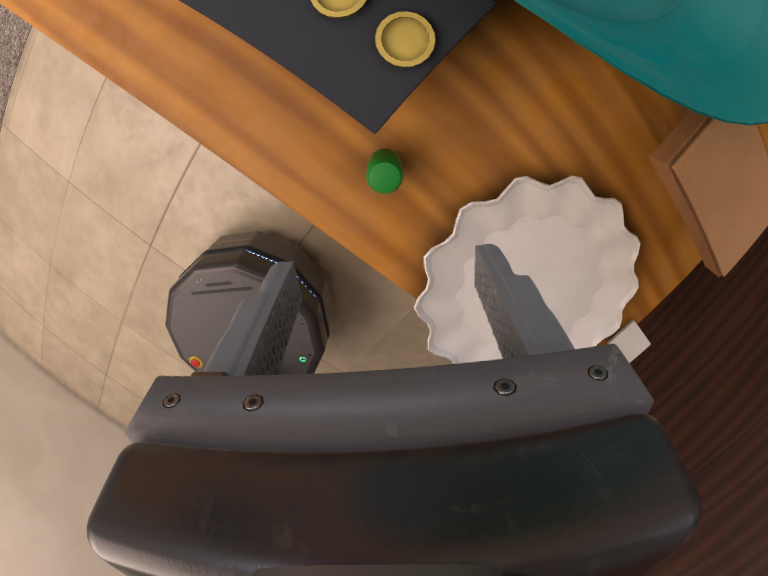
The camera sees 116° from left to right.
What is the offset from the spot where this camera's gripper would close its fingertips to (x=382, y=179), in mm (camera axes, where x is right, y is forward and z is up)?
(-2, 139, 82)

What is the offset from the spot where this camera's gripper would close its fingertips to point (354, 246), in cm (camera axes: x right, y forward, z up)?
(-3.2, 23.1, 3.7)

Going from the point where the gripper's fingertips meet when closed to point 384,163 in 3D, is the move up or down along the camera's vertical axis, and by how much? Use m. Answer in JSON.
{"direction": "up", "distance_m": 0.094}

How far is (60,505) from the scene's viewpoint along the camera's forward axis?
1.169m

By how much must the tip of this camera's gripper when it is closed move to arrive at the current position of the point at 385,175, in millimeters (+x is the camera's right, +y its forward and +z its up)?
(1, 137, 85)

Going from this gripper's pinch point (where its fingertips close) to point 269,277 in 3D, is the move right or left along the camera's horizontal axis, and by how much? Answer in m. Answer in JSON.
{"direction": "left", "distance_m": 0.047}

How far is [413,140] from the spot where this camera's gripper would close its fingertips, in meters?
0.221

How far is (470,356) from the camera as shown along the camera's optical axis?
0.456m

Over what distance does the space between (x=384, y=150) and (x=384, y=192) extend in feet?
0.168

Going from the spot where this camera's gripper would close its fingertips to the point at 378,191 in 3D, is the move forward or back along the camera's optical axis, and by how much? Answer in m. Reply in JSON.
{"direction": "forward", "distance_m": 0.146}

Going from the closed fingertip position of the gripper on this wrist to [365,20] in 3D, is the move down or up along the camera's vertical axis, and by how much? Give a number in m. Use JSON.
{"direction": "up", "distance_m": 0.182}

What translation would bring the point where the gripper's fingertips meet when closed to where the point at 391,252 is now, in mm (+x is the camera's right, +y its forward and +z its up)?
(7, 234, 31)

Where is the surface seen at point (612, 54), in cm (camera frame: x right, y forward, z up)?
(13.6, 16.7, 13.9)

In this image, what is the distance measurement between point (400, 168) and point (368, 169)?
0.026 metres

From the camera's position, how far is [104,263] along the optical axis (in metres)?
1.223

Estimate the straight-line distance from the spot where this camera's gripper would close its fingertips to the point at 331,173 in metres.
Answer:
0.224

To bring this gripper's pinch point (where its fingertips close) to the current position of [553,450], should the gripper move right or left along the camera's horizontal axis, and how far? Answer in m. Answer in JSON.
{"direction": "right", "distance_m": 0.027}

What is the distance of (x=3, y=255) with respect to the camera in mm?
1187

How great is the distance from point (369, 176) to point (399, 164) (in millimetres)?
27

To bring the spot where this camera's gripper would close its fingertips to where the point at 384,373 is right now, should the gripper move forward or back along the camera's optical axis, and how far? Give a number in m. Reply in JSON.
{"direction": "back", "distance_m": 0.087}
